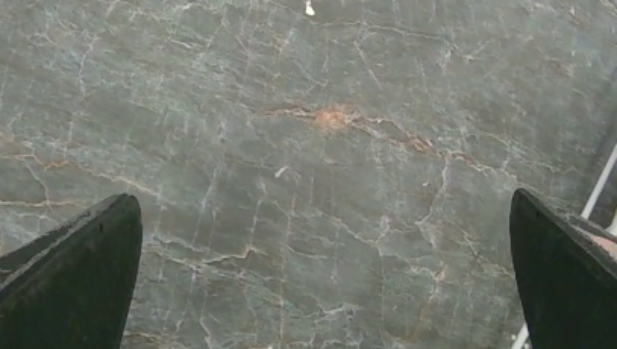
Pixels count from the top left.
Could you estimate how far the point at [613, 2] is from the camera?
405 millimeters.
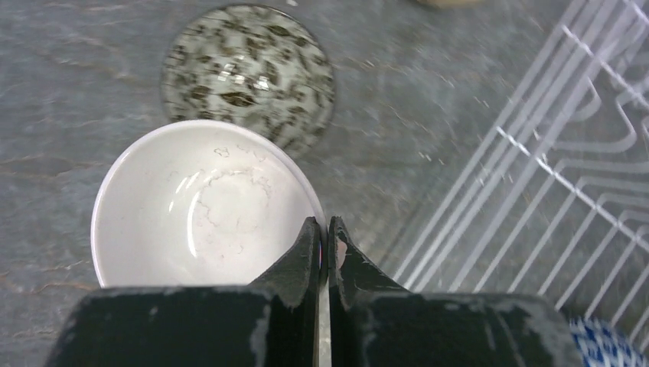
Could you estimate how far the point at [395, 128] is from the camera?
304 millimeters.
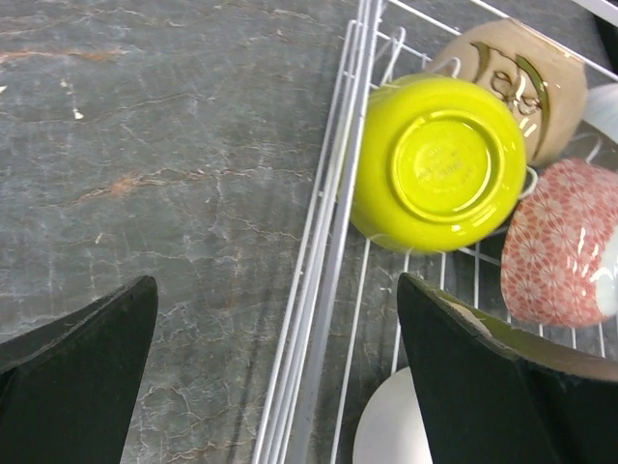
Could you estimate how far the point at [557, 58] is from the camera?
265 millimeters.
